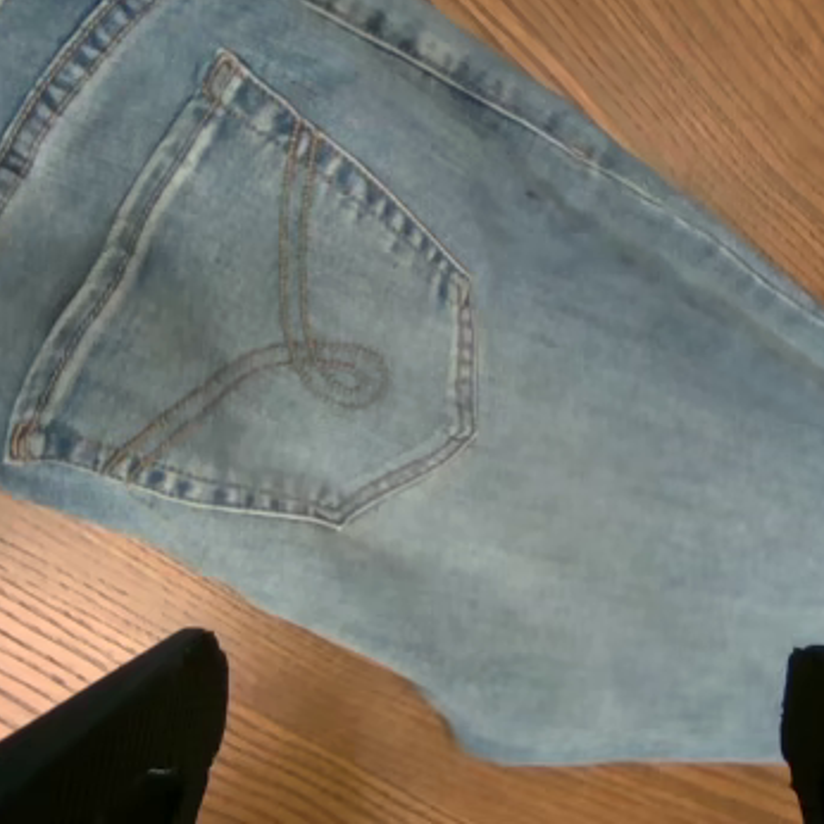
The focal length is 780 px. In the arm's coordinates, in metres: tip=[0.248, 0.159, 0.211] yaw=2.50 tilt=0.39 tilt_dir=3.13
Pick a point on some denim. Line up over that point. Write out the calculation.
Denim: at (208, 260)
Where the gripper would land: (324, 359)
Error right in the image ≈ -0.040 m
Error up in the image ≈ 0.038 m
Image right, in the arm's axes = (cos(yaw), sin(yaw)) = (cos(2.50), sin(2.50)) = (-0.801, 0.598)
Image up, in the arm's axes = (-sin(yaw), cos(yaw)) = (-0.598, -0.801)
Move = error right × image right + error up × image up = -0.040 × (-0.801, 0.598) + 0.038 × (-0.598, -0.801) = (0.009, -0.054) m
Goal = tip + move = (0.248, 0.159) + (0.009, -0.054) = (0.257, 0.105) m
Distance to move = √(0.009² + (-0.054)²) = 0.055 m
Lined up before moving (within 0.02 m)? 0.055 ≥ 0.02, so no
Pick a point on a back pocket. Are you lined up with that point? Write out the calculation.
Back pocket: at (251, 382)
Where the gripper would land: (324, 359)
Error right in the image ≈ -0.028 m
Error up in the image ≈ -0.008 m
Image right, in the arm's axes = (cos(yaw), sin(yaw)) = (cos(2.50), sin(2.50)) = (-0.801, 0.598)
Image up, in the arm's axes = (-sin(yaw), cos(yaw)) = (-0.598, -0.801)
Move = error right × image right + error up × image up = -0.028 × (-0.801, 0.598) + (-0.008) × (-0.598, -0.801) = (0.027, -0.010) m
Goal = tip + move = (0.248, 0.159) + (0.027, -0.010) = (0.275, 0.149) m
Distance to move = √(0.027² + (-0.010)²) = 0.029 m
Lined up (within 0.02 m)? 0.029 ≥ 0.02, so no
